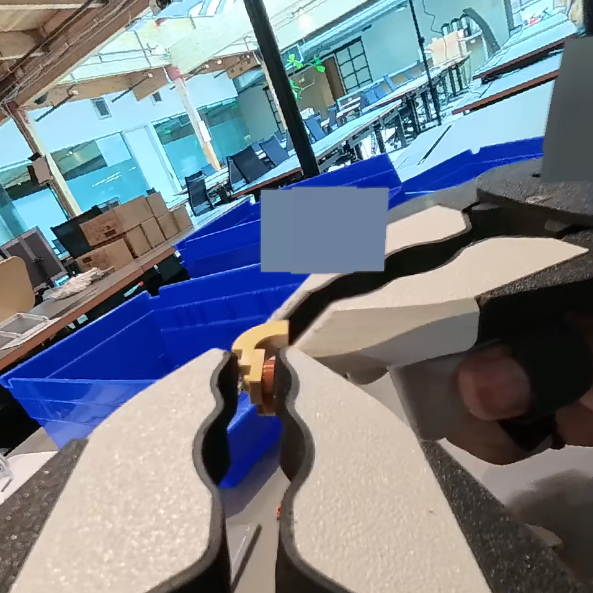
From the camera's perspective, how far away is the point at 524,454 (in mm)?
201

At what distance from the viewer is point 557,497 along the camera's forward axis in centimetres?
24.1

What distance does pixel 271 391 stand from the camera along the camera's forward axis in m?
0.133

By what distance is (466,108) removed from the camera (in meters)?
3.627

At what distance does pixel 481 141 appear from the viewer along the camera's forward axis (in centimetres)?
179.5

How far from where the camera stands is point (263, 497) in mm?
320

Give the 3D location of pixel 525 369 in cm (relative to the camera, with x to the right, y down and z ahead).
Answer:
(6.9, 2.6, 15.7)

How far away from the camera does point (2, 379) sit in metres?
0.466

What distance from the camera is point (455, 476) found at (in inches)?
3.30

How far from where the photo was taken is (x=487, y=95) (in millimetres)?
3571
